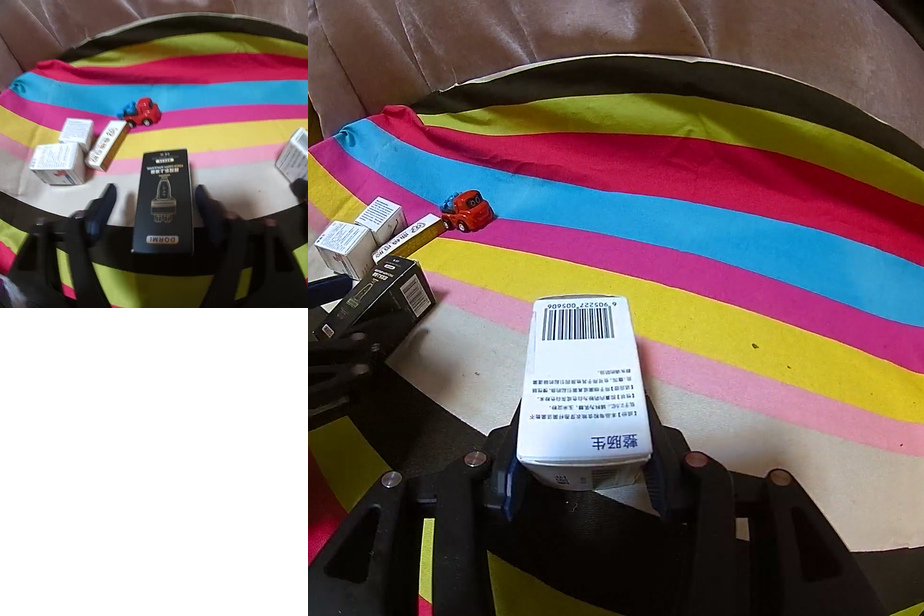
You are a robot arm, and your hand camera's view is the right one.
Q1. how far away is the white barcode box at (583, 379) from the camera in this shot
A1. 8.9 cm

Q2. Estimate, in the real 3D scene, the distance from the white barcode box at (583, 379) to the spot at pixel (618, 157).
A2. 22.0 cm

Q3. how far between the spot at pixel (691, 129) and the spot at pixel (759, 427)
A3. 22.1 cm

